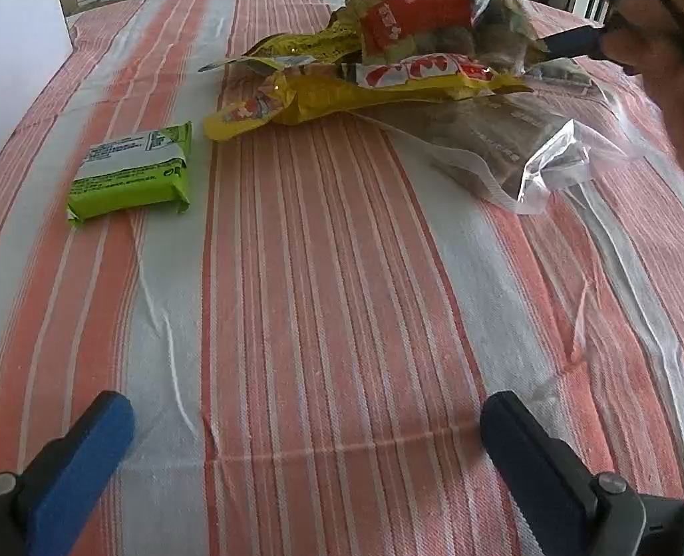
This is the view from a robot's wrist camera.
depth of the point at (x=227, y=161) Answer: Approx. 17.4 cm
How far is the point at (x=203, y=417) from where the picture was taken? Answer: Approx. 10.7 cm
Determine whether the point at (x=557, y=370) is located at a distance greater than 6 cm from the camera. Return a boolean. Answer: True
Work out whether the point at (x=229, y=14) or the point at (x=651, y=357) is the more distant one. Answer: The point at (x=229, y=14)
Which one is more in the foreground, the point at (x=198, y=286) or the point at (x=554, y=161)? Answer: The point at (x=198, y=286)
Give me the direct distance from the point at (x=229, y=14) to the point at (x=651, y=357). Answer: Approx. 39.0 cm
